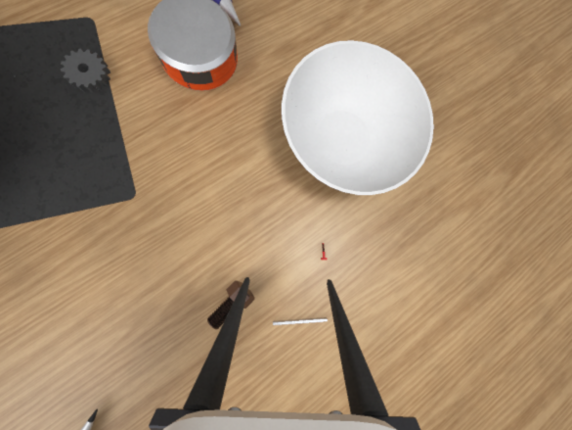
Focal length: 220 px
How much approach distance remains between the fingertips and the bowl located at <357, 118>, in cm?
17.3 cm from the fingertips.
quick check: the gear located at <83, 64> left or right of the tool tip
left
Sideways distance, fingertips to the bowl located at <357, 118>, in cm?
8.2 cm right to line up with the bowl located at <357, 118>.
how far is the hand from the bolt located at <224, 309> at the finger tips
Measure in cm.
It measures 9.3 cm.
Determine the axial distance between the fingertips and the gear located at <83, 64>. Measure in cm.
That'd be 14.7 cm.
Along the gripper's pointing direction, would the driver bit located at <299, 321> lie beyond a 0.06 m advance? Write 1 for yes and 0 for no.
0
